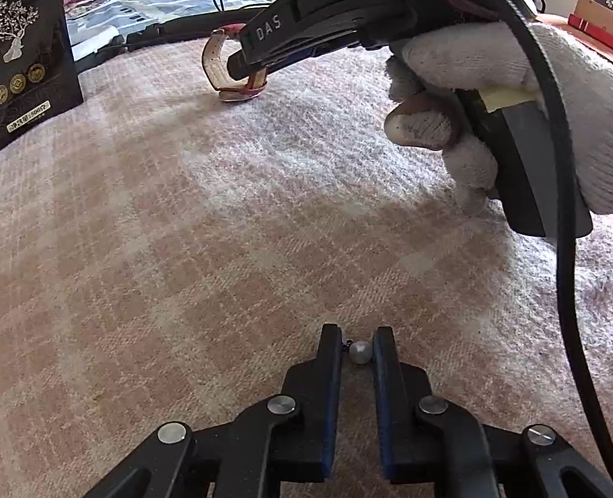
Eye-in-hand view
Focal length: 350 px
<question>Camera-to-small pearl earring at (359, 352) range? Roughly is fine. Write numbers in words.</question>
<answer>one hundred nineteen millimetres</answer>
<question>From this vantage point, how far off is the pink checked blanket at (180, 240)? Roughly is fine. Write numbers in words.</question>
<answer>one hundred fifty-four millimetres</answer>
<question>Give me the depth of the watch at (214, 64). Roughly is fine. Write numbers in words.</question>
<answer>two hundred thirty-six millimetres</answer>
